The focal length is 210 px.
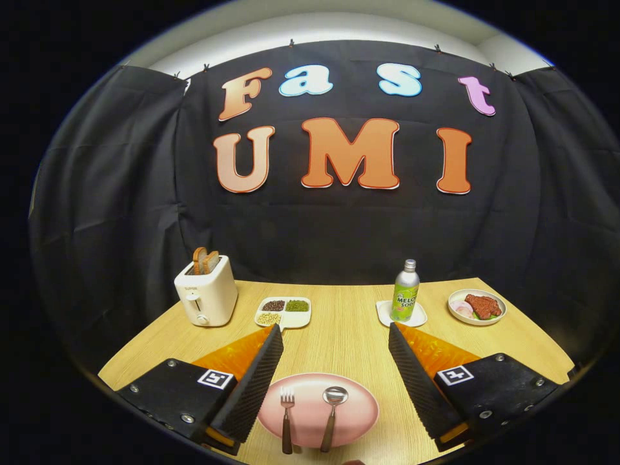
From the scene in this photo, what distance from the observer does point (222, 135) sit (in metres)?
0.78

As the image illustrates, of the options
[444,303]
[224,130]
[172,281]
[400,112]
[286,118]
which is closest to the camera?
[444,303]

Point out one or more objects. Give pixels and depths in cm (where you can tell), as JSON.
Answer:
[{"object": "wooden table", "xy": [341, 343], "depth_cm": 42.0}, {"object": "spoon", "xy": [331, 413]}, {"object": "pink plate", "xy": [361, 403]}, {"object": "bowl", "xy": [476, 305], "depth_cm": 43.2}, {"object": "small white coaster", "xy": [385, 314], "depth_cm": 51.0}, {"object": "cream toaster", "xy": [206, 294], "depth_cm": 44.3}]

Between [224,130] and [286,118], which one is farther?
[224,130]

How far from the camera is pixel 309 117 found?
2.268 ft

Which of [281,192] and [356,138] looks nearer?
[356,138]

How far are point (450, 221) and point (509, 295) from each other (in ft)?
2.07

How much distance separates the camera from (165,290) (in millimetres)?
817

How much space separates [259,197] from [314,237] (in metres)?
0.28

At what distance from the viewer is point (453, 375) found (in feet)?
0.17

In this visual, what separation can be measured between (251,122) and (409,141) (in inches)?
24.59

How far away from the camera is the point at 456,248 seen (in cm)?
70.1

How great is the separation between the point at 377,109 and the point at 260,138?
465 mm

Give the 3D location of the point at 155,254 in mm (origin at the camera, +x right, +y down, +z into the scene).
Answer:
(-740, 108, 804)

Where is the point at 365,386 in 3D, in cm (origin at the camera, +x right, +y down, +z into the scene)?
(9.2, 32.4, 27.7)

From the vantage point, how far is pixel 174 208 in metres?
0.89

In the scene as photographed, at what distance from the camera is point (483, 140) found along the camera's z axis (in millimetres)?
557

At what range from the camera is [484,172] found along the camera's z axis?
0.59m
